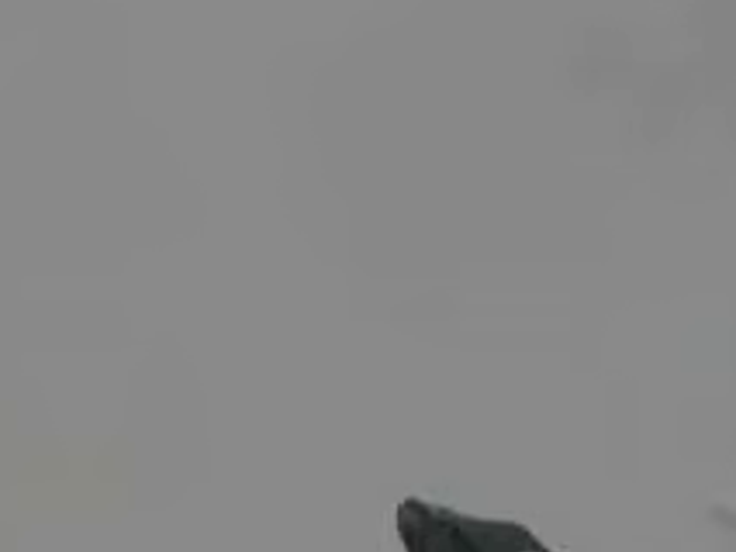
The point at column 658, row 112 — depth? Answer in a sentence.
Seen from the camera, the point at column 658, row 112 lies at a depth of 66.2 cm.

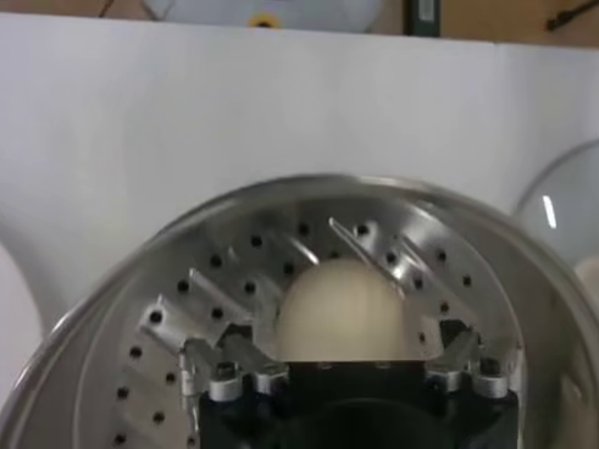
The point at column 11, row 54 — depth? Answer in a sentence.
Seen from the camera, the point at column 11, row 54 lies at a depth of 33.0 cm.

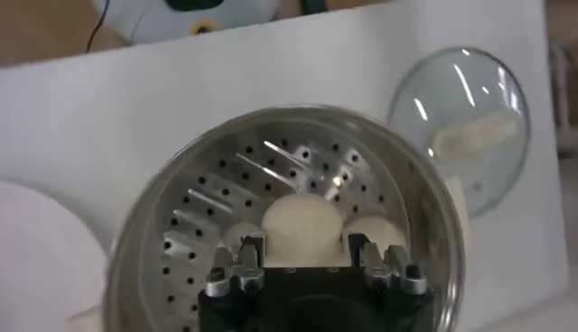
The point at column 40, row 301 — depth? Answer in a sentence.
Seen from the camera, the point at column 40, row 301 lies at a depth of 38.2 cm.

